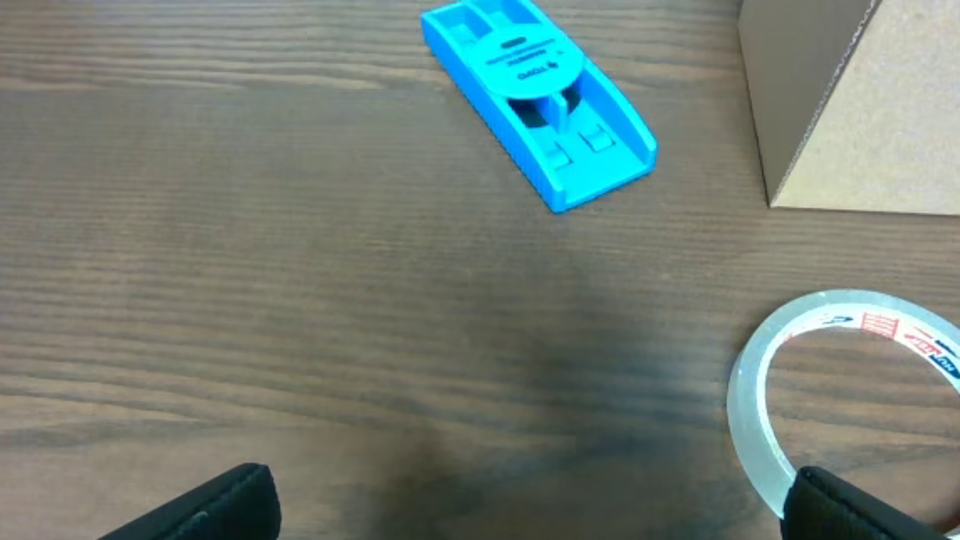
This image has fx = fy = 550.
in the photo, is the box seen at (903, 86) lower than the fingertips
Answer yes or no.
No.
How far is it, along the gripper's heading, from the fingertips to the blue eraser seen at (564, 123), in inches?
7.2 inches.
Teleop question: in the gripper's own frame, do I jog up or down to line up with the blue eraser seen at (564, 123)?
Up.
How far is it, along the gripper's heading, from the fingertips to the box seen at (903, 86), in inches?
4.6 inches.
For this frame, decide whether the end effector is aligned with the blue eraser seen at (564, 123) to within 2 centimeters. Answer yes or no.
No.
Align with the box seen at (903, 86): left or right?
Right.
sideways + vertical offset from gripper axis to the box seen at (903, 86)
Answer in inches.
Right by 4.9 inches; up by 2.3 inches.
